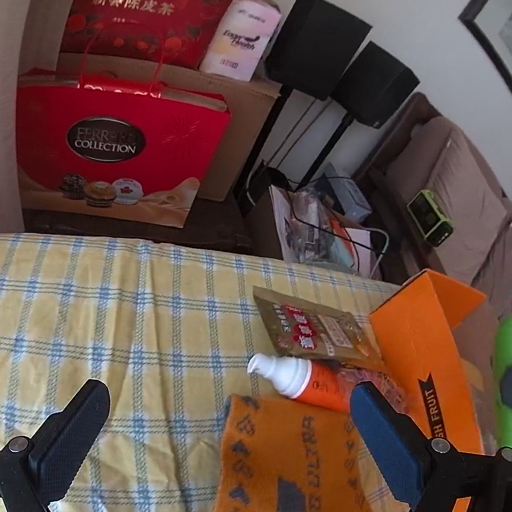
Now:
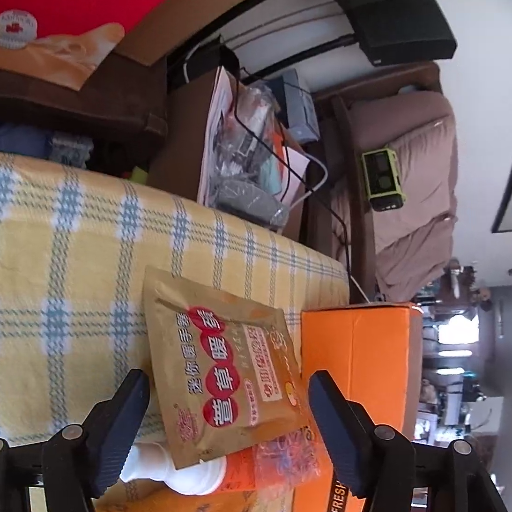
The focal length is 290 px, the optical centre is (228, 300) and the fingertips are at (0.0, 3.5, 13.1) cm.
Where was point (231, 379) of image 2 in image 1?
[311, 331]
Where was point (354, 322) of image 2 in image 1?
[401, 302]
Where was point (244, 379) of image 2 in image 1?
[320, 333]
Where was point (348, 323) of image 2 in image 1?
[396, 305]
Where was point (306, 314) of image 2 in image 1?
[372, 314]
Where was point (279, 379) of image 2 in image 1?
[350, 340]
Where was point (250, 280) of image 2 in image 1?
[319, 294]
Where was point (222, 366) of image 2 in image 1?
[304, 325]
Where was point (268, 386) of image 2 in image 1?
[340, 339]
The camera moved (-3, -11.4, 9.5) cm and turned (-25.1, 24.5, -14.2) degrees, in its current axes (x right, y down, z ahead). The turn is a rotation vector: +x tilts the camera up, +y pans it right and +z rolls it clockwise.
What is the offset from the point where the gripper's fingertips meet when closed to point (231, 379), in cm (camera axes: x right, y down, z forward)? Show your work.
Match in image 1: (311, 331)
Lens distortion: small
Without the rotation = (311, 331) rotated by (25.1, -24.5, 14.2) degrees = (191, 205)
Disparity in y = 205 - 379 = -174 px
Pixels from centre = 205 - 300 = -95 px
Depth = (focal length * move down - pixels from centre * move ahead) / disparity = (290 * (-11.4) - (-95) * 9.5) / (-174) = (-3306 - (-902.5)) / (-174) = -2403.5 / (-174) = 13.8 cm
Right of the camera = (x - centre x) * depth / focal length = (231 - 228) * 13.8 / 290 = 0.1 cm
Down from the camera = (y - centre y) * depth / focal length = (379 - 300) * 13.8 / 290 = 3.8 cm
From the fingertips = (right, down, depth) - fingertips = (0.1, 3.8, 13.8) - (0.0, 3.5, 13.1) = (0.1, 0.3, 0.7) cm
Between the fingers? maybe
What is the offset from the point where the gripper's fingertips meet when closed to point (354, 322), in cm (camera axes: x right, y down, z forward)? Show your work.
Match in image 1: (401, 302)
Lens distortion: too large to triangulate
Depth by eye ~ 21.0 cm
Right of the camera ~ 9.8 cm
Down from the camera ~ 1.7 cm
From the fingertips = (right, down, depth) - fingertips = (9.8, 1.7, 21.0) - (0.0, 3.5, 13.1) = (9.8, -1.8, 7.9) cm
Between the fingers? no
